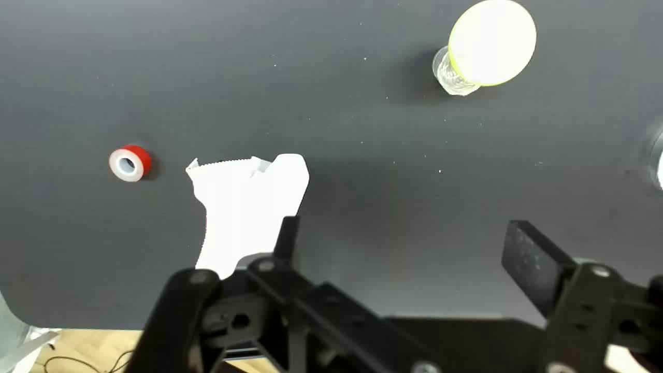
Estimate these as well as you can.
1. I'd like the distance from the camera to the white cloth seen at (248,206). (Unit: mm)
358
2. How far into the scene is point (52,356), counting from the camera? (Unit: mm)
1872
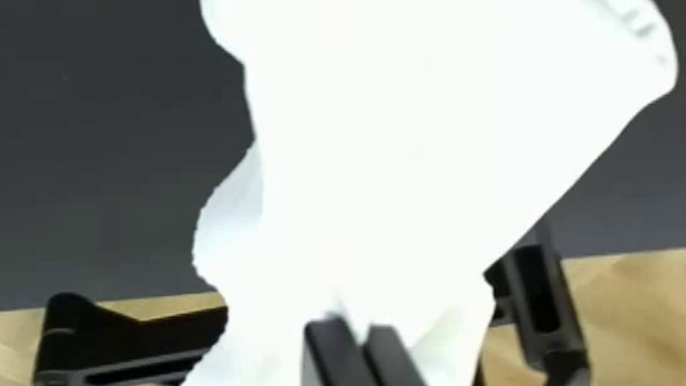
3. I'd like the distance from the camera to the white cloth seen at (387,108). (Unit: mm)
190
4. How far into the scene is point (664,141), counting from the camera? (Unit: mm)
618
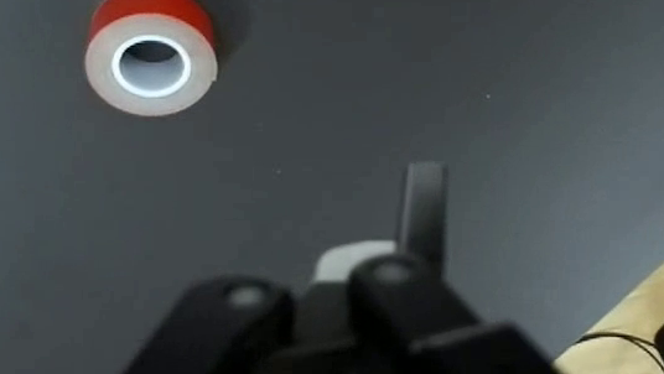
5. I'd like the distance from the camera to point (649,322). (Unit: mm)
1879
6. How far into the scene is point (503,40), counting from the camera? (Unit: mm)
432
